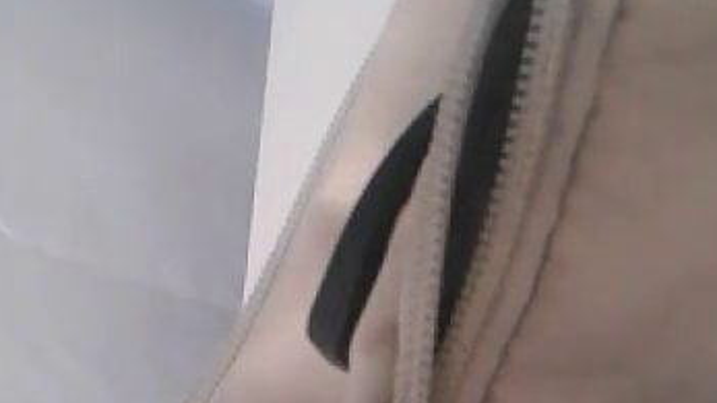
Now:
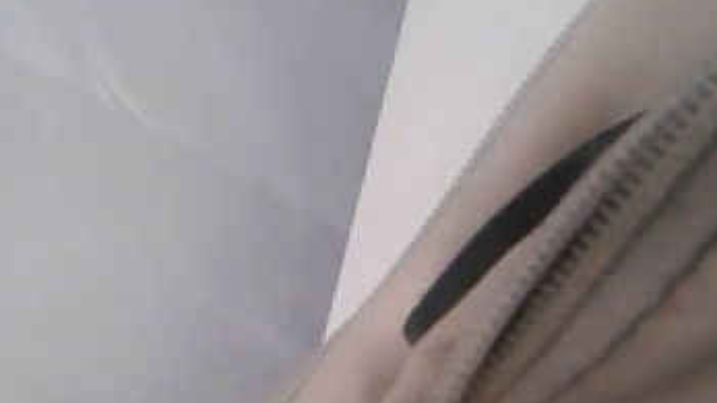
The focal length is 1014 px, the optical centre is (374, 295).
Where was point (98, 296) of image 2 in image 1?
out of view
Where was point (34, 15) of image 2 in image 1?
out of view
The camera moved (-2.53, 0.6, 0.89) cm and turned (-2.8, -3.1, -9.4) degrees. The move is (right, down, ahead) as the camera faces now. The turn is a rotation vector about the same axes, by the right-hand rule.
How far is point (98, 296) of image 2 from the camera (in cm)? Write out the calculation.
In image 1: out of view, so can't triangulate
Depth ≈ 42.6 cm
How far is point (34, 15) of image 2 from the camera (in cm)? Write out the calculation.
In image 1: out of view, so can't triangulate
Depth ≈ 41.4 cm
